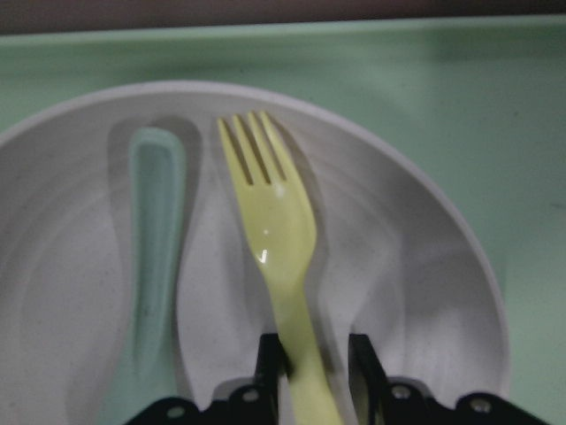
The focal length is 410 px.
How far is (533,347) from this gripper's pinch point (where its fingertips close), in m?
0.088

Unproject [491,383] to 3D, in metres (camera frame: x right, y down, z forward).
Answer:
(0.080, 0.069, 0.161)

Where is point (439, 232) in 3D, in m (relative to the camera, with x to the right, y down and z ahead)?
(0.054, 0.008, 0.148)

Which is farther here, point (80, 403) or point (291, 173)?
point (80, 403)

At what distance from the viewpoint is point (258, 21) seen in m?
0.132

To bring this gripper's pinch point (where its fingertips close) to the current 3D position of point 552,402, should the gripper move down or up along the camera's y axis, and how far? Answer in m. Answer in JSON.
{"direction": "down", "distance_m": 0.021}

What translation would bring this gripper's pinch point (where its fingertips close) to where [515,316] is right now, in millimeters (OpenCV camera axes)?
(78, -18, 0)

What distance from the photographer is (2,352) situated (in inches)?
5.75

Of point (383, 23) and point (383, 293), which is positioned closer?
point (383, 23)

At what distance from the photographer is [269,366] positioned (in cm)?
13.2

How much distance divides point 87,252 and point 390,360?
12.0cm

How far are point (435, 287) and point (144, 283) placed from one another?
4.15 inches

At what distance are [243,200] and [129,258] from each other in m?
0.047

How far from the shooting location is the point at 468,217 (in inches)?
5.88

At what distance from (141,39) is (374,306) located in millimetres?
123

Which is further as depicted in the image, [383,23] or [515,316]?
[515,316]

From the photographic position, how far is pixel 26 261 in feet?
0.460

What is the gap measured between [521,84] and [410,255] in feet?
0.228

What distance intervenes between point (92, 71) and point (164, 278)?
0.237 ft

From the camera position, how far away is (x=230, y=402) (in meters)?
0.110

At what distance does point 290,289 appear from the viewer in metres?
0.143

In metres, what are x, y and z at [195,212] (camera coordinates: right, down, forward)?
(-0.032, 0.001, 0.140)

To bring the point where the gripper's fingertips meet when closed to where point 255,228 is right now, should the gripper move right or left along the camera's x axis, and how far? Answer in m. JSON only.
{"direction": "left", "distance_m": 0.022}

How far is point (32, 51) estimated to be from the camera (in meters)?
0.129

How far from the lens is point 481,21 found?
0.130 m
